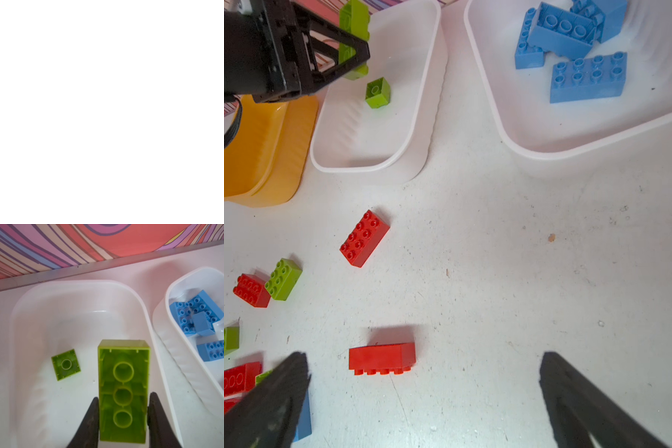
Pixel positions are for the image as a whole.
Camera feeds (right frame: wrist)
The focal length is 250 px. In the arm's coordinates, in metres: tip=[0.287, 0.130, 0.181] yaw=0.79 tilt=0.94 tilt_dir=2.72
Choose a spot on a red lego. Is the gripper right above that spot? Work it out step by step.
Red lego: at (381, 359)
Going straight down, the gripper lands at: (497, 345)
Gap right in the picture ≈ -0.108 m
Gap up in the picture ≈ -0.012 m
Picture right, in the arm's axes = (cos(yaw), sin(yaw)) = (cos(0.79), sin(0.79)) = (0.704, 0.710)
Picture up, in the arm's axes = (-sin(yaw), cos(yaw)) = (-0.710, 0.704)
Move = gap right × picture right + gap up × picture up = -0.108 × (0.704, 0.710) + (-0.012) × (-0.710, 0.704) = (-0.068, -0.085) m
Target = tip + move = (0.287, 0.130) + (-0.068, -0.085) = (0.219, 0.045) m
Length of the move = √((-0.068)² + (-0.085)²) = 0.109 m
Lined up (within 0.02 m)? 0.109 ≥ 0.02, so no
